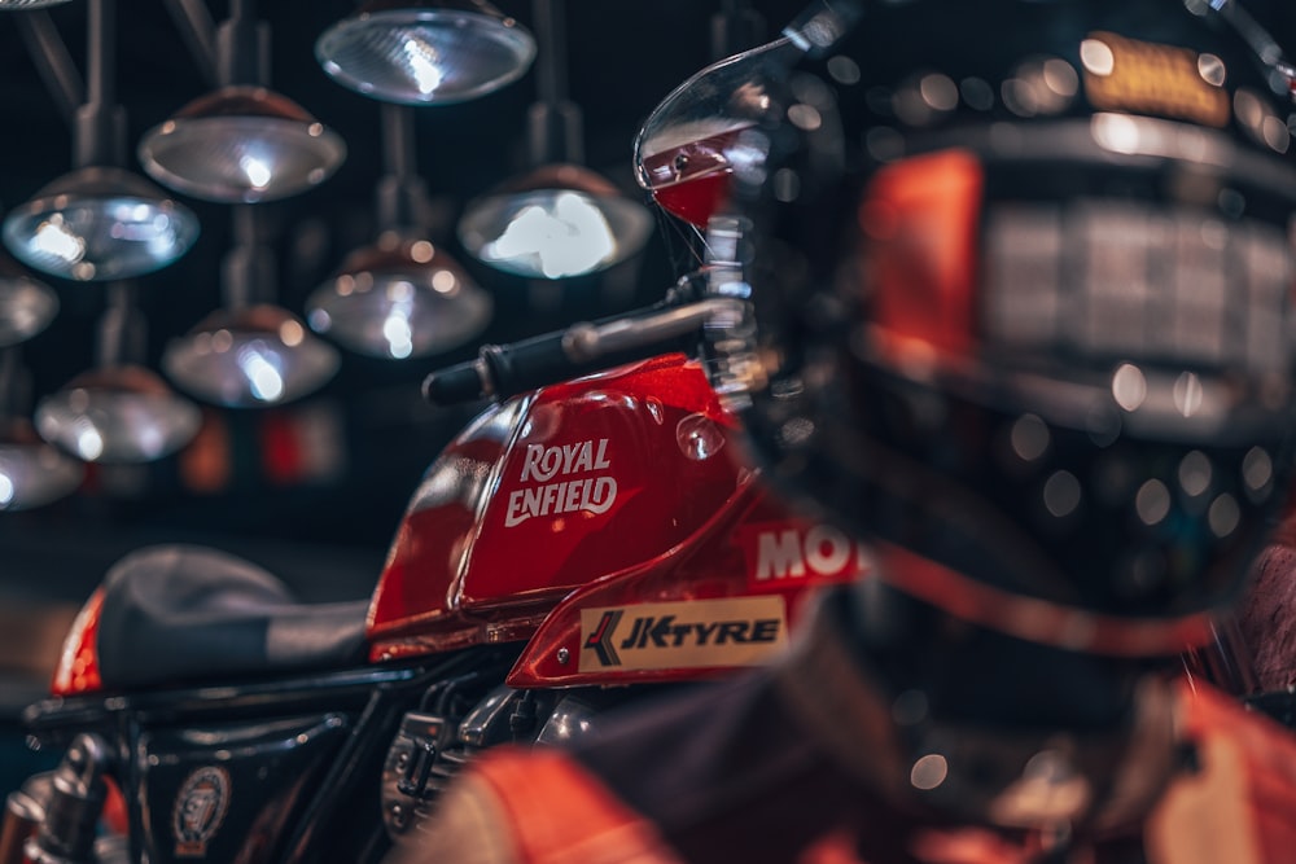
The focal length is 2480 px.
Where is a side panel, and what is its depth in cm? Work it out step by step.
Pixel: (696, 604)
Endpoints: (507, 679), (857, 542)
Size in the image = sqrt((857 - 507)^2 + (679 - 542)^2) = 376 px
True size: about 36.4 cm
Depth = focal length * true size / size in the image = 2480 * 36.4 / 376 = 240.1 cm
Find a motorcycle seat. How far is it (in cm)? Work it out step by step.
Pixel: (214, 622)
Endpoints: (100, 612), (362, 632)
Size in the image = sqrt((362 - 100)^2 + (632 - 612)^2) = 263 px
True size: about 35.8 cm
Depth = focal length * true size / size in the image = 2480 * 35.8 / 263 = 337.6 cm
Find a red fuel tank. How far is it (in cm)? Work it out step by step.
Pixel: (555, 503)
Endpoints: (368, 622), (718, 402)
Size in the image = sqrt((718 - 368)^2 + (622 - 402)^2) = 413 px
True size: about 43.6 cm
Depth = focal length * true size / size in the image = 2480 * 43.6 / 413 = 261.8 cm
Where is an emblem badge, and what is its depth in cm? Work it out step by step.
Pixel: (200, 810)
Endpoints: (184, 855), (214, 766)
Size in the image = sqrt((214 - 184)^2 + (855 - 766)^2) = 94 px
True size: about 11.9 cm
Depth = focal length * true size / size in the image = 2480 * 11.9 / 94 = 314.0 cm
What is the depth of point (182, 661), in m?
3.31
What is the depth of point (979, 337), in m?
1.85
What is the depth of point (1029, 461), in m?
1.85
